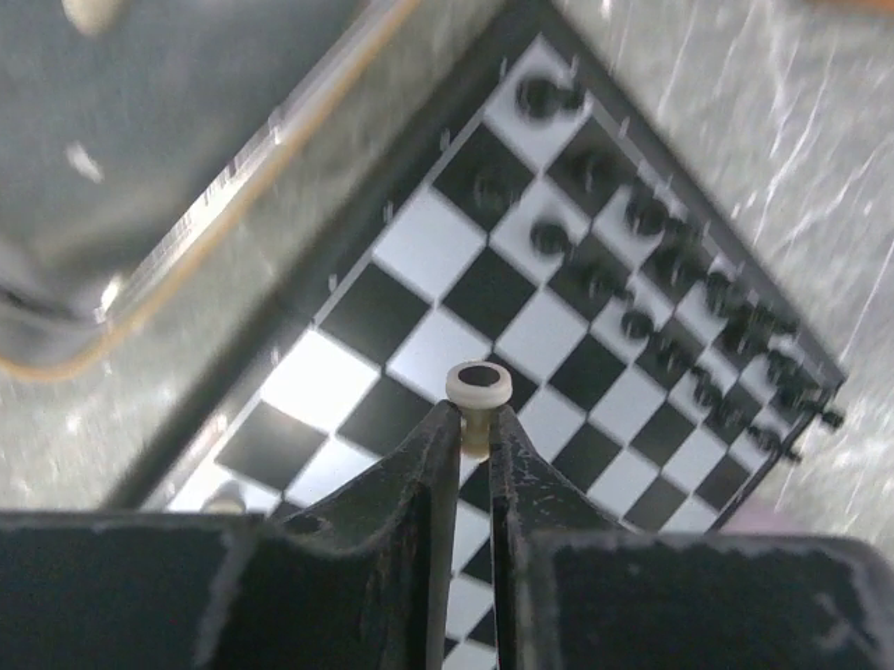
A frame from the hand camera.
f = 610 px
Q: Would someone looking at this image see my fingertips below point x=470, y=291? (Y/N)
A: Y
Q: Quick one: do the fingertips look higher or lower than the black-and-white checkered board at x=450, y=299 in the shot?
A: lower
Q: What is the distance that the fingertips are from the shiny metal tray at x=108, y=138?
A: 0.145 metres
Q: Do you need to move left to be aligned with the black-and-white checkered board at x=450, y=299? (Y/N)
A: Y
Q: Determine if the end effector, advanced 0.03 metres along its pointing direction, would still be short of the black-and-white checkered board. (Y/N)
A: Y
